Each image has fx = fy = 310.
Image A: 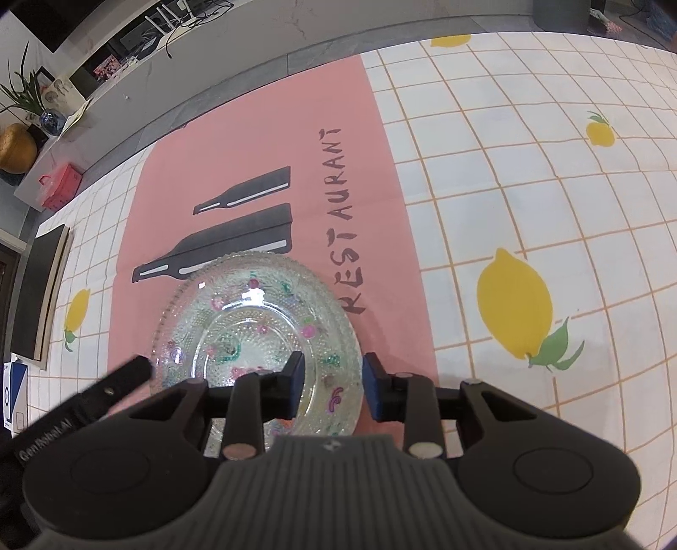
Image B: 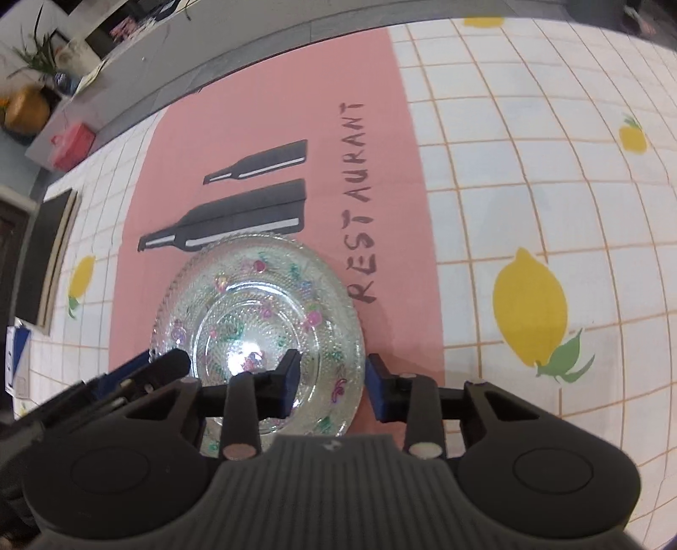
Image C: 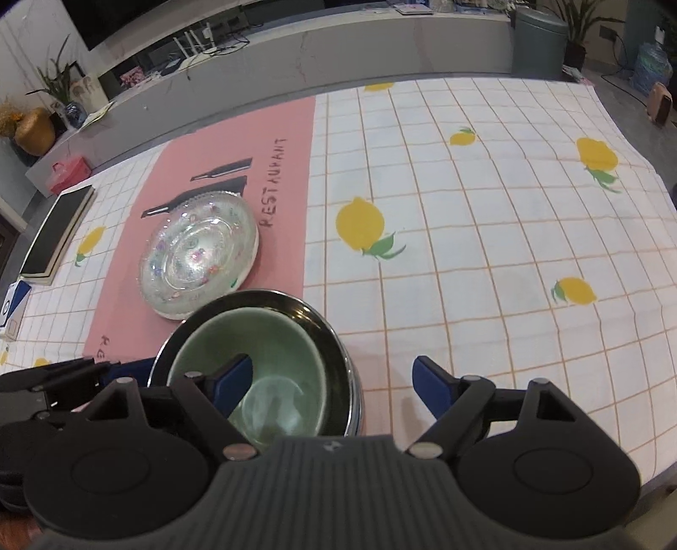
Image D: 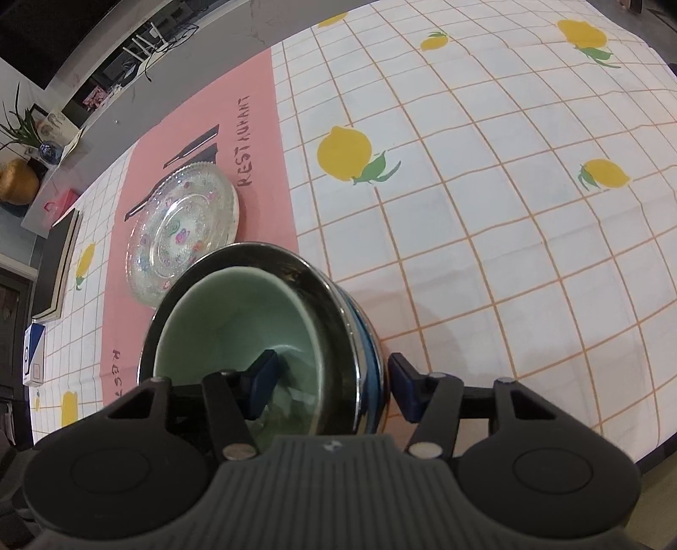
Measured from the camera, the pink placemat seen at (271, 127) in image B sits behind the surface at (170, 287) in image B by five centimetres.
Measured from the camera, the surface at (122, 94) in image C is one hundred thirty centimetres away.
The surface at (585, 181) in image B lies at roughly sixteen centimetres from the camera.
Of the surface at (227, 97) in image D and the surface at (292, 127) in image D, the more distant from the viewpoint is the surface at (227, 97) in image D.
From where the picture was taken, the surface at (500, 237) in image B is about seventeen centimetres away.
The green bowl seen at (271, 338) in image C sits eighteen centimetres from the camera.
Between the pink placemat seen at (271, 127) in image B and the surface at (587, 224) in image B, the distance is twenty-six centimetres.
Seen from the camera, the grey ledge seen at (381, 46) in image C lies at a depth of one hundred ten centimetres.
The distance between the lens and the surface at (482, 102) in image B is twenty centimetres.
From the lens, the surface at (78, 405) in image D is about thirty-two centimetres away.
